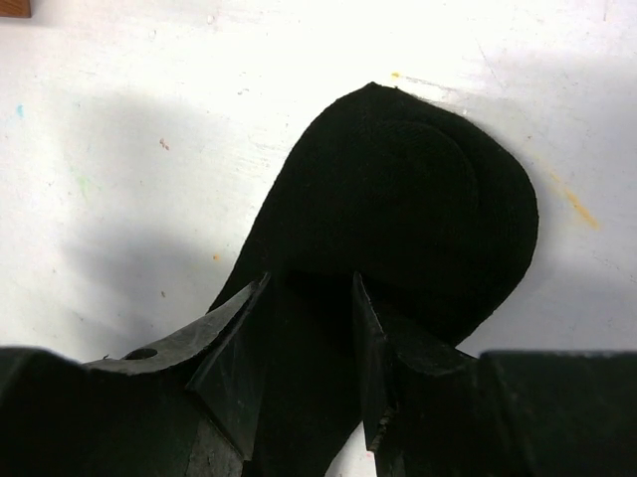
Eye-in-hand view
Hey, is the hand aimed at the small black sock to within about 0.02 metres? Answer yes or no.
no
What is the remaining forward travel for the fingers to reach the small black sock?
0.025 metres
